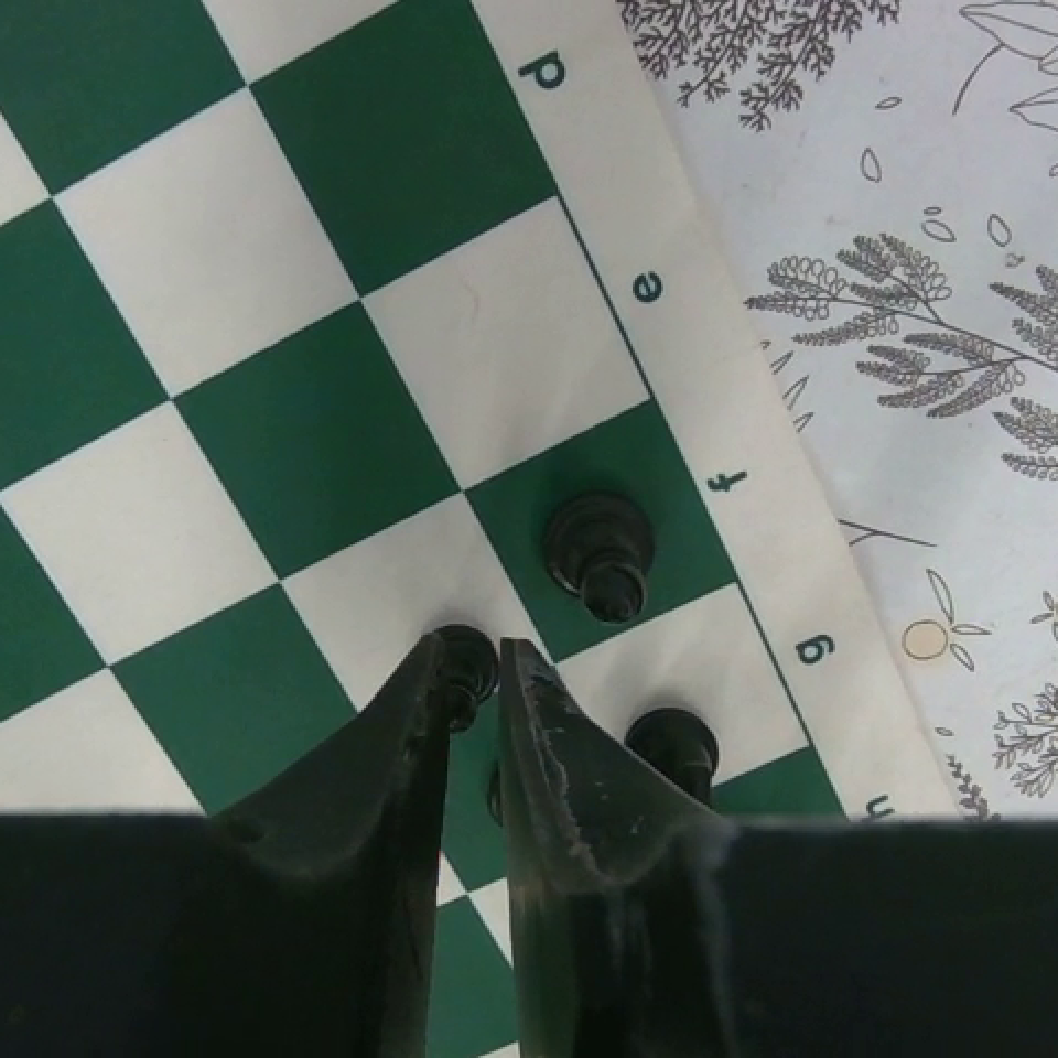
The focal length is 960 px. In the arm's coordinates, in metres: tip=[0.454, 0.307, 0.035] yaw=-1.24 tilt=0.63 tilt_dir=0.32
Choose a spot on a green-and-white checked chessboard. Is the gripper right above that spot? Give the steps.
Green-and-white checked chessboard: pixel (117, 325)
Going straight down, the gripper lands at: (476, 606)
Offset right in the image ≈ -0.060 m
Offset up in the image ≈ 0.051 m
Image right, in the arm's axes = (cos(yaw), sin(yaw)) = (cos(-1.24), sin(-1.24)) = (0.325, -0.946)
Image up, in the arm's axes = (-sin(yaw), cos(yaw)) = (0.946, 0.325)
Move = offset right × image right + offset up × image up = -0.060 × (0.325, -0.946) + 0.051 × (0.946, 0.325) = (0.029, 0.073) m
New position = tip + move = (0.454, 0.307) + (0.029, 0.073) = (0.483, 0.380) m
Distance to move = √(0.029² + 0.073²) = 0.079 m
Lined up (within 0.02 m)? 0.079 ≥ 0.02, so no
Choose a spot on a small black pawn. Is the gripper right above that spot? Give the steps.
Small black pawn: pixel (598, 538)
Going straight down, the gripper lands at: (476, 606)
Offset right in the image ≈ 0.020 m
Offset up in the image ≈ 0.015 m
Image right, in the arm's axes = (cos(yaw), sin(yaw)) = (cos(-1.24), sin(-1.24)) = (0.325, -0.946)
Image up, in the arm's axes = (-sin(yaw), cos(yaw)) = (0.946, 0.325)
Move = offset right × image right + offset up × image up = 0.020 × (0.325, -0.946) + 0.015 × (0.946, 0.325) = (0.021, -0.014) m
New position = tip + move = (0.454, 0.307) + (0.021, -0.014) = (0.475, 0.293) m
Distance to move = √(0.021² + (-0.014)²) = 0.025 m
Lined up (within 0.02 m)? 0.025 ≥ 0.02, so no
